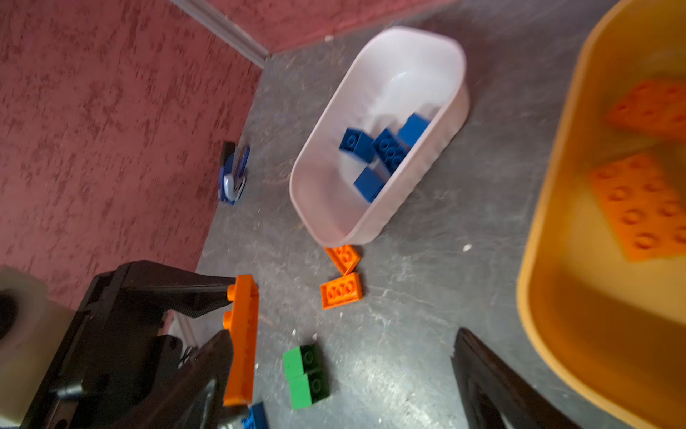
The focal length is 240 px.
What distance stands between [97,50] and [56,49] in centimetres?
6.0

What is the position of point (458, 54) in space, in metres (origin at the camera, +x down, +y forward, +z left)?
(-0.133, 0.224, -0.111)

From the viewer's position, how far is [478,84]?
272 millimetres

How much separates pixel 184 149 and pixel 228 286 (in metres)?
0.652

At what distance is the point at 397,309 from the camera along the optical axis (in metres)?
0.279

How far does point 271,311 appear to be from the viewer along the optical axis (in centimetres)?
43.4

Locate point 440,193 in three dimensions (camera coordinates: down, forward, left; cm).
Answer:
(-1.6, 27.4, -11.6)

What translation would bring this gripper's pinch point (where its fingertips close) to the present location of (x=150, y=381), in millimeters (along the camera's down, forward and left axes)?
(60, 70, 127)

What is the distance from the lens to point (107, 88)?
0.538 metres

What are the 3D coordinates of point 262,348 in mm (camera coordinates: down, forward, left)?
(234, 430, 136)

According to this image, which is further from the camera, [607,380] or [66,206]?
[66,206]

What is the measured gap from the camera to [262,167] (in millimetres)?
572

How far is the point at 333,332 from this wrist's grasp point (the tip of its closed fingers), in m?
0.262

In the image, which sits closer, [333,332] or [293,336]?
[333,332]

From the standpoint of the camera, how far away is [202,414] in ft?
0.265

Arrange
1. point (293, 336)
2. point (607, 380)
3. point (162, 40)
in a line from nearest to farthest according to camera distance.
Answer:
1. point (607, 380)
2. point (293, 336)
3. point (162, 40)

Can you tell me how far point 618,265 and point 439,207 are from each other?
0.454 feet

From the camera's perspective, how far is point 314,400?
0.303m

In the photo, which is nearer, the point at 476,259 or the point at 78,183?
the point at 476,259

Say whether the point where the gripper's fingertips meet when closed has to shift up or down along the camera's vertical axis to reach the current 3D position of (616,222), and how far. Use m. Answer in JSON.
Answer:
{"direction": "up", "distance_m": 0.041}

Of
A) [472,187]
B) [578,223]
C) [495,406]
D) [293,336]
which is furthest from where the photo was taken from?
[293,336]

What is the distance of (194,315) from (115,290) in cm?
6.1

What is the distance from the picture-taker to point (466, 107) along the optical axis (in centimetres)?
25.2

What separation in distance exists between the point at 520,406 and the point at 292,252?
393 mm

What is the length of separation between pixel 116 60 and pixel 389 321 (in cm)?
74.9

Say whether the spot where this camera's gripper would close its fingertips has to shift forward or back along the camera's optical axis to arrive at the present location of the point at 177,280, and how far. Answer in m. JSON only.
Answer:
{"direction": "forward", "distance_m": 0.069}

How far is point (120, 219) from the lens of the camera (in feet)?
1.993
